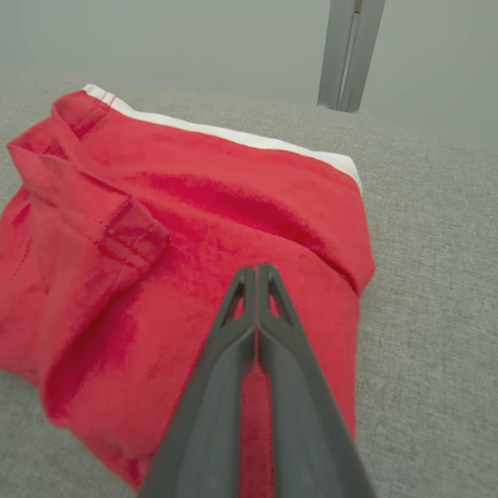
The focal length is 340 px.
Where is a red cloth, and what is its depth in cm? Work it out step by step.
Position in the image: (194, 220)
Opposite edges: (102, 459), (245, 145)
Apparent size = sqrt((245 - 102)^2 + (459 - 145)^2) = 345 px
Real size: about 14.1 cm
Depth = focal length * real size / apparent size = 340 * 14.1 / 345 = 13.9 cm
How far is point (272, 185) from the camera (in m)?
0.148
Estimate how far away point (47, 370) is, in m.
0.089
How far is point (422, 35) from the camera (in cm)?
48.1
